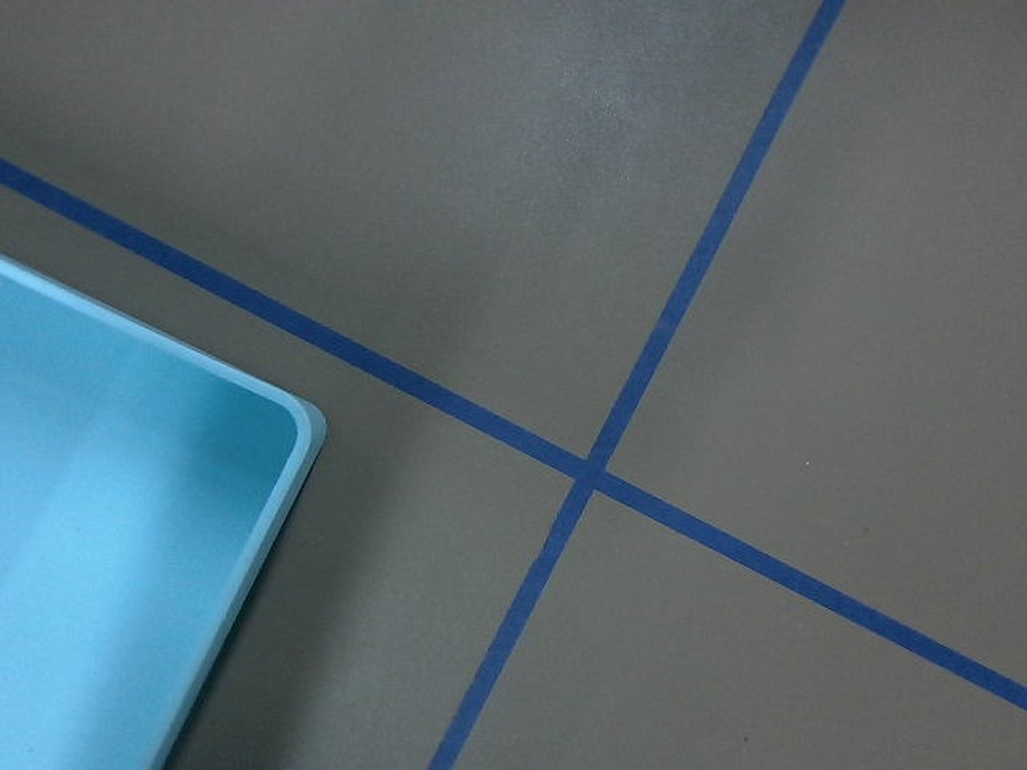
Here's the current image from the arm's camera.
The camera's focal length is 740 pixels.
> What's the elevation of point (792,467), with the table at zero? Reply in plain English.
Measured up from the table, point (792,467) is at 0.0 inches.
